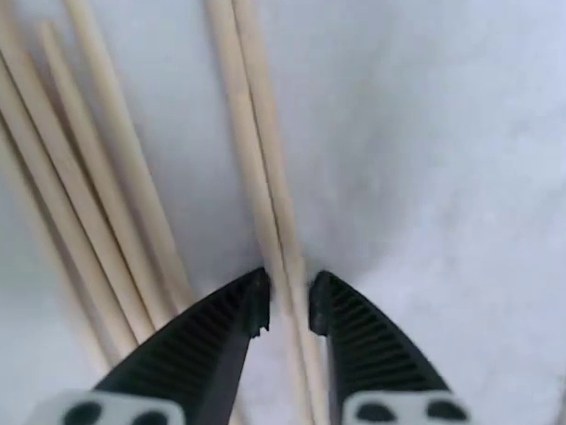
### How much farther from the viewer is the point at <506, 397> than the point at <385, 134>?
(A) 35 millimetres
(B) 56 millimetres
(A)

### Checking: how far is the point at <20, 349> from the point at <385, 134>?
(A) 444 millimetres
(B) 242 millimetres
(C) 72 millimetres
(D) 132 millimetres
(D)

### Range to the point at <476, 348>?
(A) 68 millimetres
(B) 14 millimetres
(C) 31 millimetres
(D) 149 millimetres
(D)

### Estimate the distance between the camera and the point at <161, 319>.
(A) 135 millimetres
(B) 250 millimetres
(A)

### distance camera the point at <20, 349>
(A) 134 millimetres
(B) 222 millimetres
(A)

